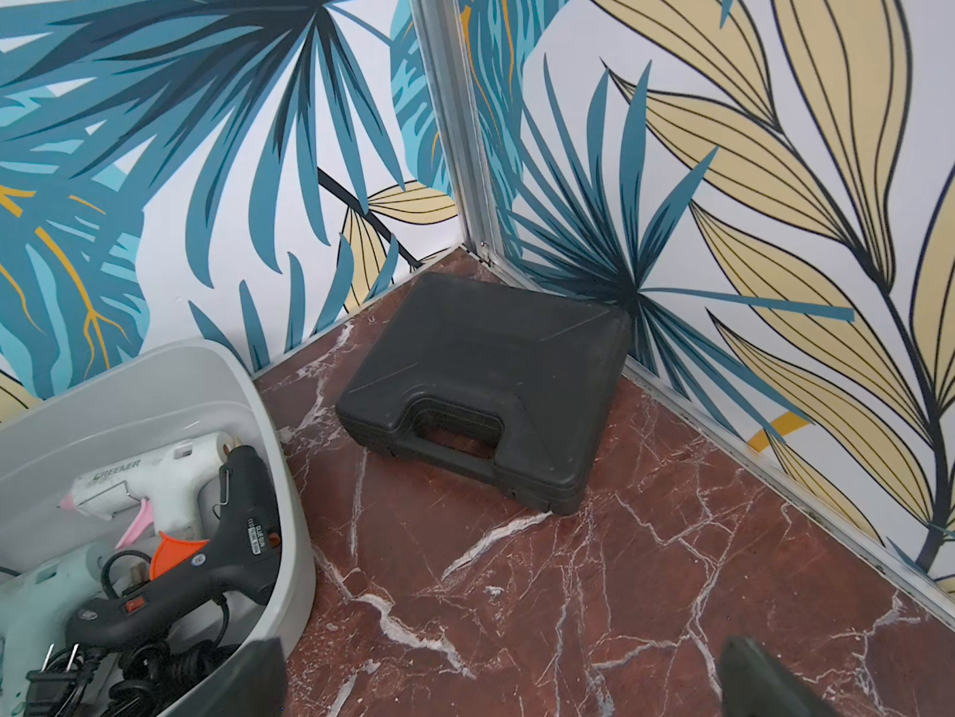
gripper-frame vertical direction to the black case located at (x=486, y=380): down
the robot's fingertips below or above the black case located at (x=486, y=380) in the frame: below
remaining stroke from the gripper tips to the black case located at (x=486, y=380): 30.7 cm
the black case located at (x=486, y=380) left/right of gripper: left
